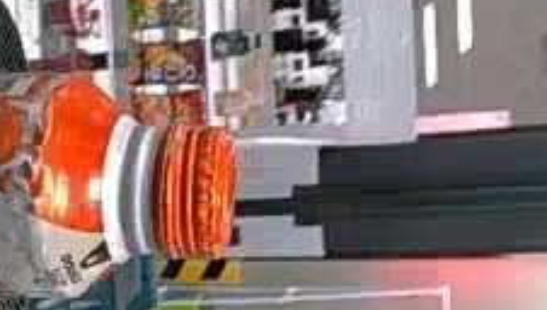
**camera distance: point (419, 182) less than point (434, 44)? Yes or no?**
Yes

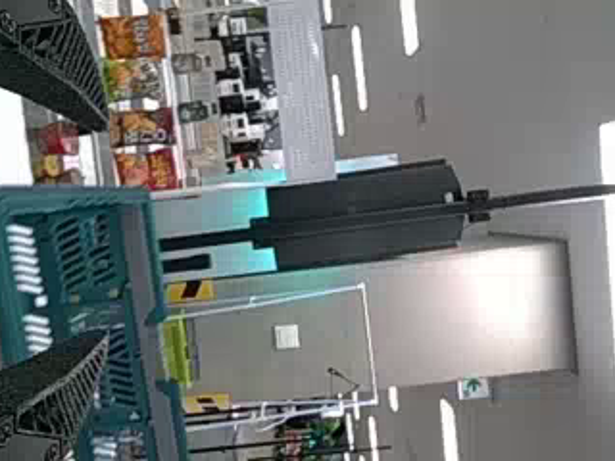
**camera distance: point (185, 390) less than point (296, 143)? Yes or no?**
No

